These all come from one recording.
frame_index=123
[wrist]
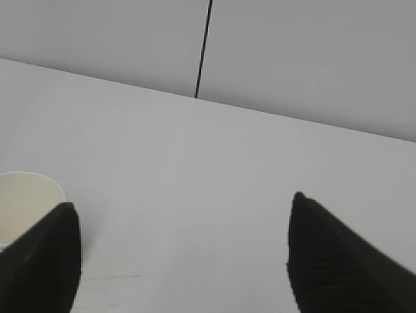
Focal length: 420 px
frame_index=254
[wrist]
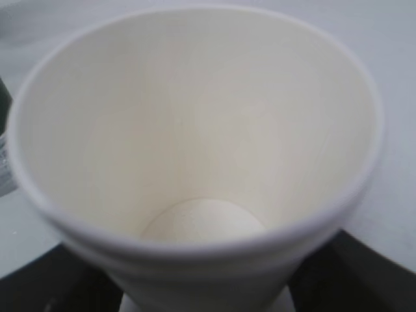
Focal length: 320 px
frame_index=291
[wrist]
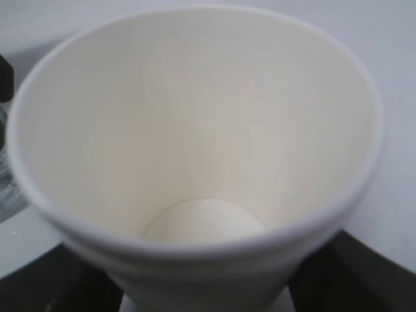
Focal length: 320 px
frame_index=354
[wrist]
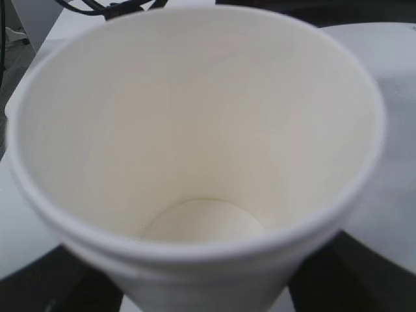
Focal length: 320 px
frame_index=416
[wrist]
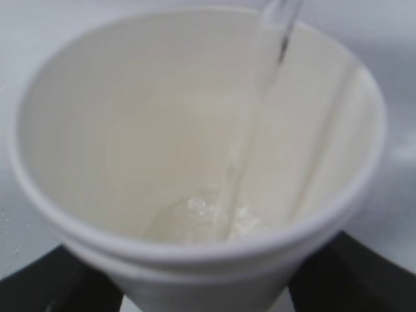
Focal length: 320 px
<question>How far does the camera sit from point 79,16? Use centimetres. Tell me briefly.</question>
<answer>Roughly 31.2 cm.</answer>
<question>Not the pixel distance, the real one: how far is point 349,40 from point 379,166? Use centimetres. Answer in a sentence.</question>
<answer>It's about 13.2 cm.</answer>
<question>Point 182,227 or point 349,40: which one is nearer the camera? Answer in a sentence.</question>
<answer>It looks like point 182,227 is nearer.</answer>
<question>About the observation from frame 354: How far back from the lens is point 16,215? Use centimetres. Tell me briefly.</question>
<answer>22.0 cm from the camera.</answer>
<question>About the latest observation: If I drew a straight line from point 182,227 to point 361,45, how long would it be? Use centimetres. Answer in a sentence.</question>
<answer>My estimate is 21.9 cm.</answer>
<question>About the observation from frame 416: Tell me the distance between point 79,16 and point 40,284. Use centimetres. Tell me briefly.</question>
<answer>30.4 cm or so.</answer>
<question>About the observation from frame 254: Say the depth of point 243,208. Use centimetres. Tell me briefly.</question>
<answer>14.6 cm or so.</answer>
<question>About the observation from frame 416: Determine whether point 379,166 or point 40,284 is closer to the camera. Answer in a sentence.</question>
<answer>Pretty sure it's point 40,284.</answer>
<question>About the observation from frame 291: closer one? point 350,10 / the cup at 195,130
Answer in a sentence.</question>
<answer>The cup at 195,130 is in front.</answer>
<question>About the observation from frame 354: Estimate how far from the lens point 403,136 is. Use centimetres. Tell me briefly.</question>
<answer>24.1 cm from the camera.</answer>
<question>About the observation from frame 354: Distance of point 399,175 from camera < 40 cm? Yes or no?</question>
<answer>Yes</answer>
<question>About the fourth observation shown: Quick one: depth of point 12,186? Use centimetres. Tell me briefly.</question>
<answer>24.2 cm or so.</answer>
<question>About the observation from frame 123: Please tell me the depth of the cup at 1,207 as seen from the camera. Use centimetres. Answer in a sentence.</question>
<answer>It's 31.7 cm away.</answer>
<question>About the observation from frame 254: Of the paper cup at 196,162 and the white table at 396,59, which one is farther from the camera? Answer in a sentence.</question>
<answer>The white table is further.</answer>
